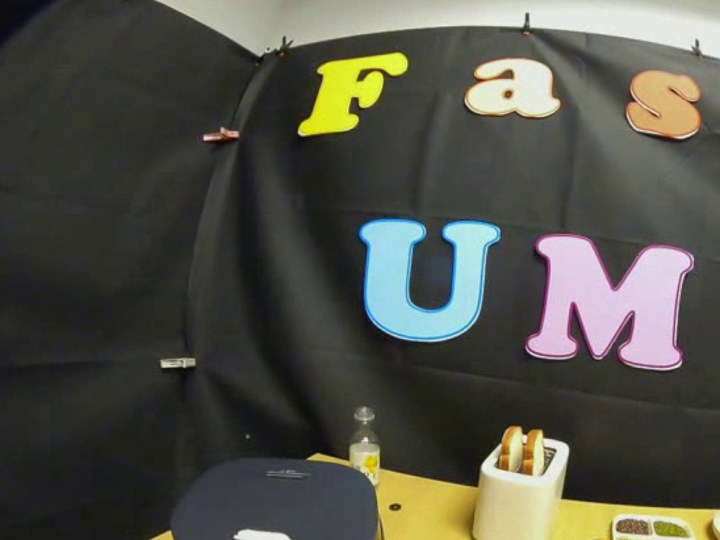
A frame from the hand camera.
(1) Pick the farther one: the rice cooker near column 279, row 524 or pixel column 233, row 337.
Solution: pixel column 233, row 337
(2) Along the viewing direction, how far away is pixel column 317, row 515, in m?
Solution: 0.358 metres
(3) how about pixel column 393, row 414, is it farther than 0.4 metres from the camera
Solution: yes
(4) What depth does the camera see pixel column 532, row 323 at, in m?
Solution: 0.842 metres
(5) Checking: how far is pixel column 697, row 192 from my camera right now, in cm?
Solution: 73.7 centimetres
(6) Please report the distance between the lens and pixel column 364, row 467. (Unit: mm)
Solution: 775 millimetres
